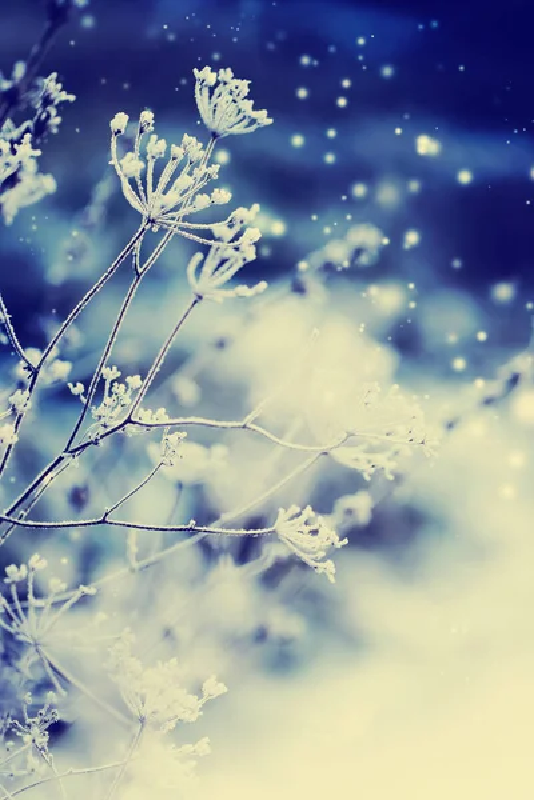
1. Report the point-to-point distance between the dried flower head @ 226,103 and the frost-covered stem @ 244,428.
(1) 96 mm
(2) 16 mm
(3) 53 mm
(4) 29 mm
(1) 96 mm
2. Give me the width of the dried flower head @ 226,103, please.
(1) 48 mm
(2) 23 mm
(2) 23 mm
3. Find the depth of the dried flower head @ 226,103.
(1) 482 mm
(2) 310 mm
(2) 310 mm
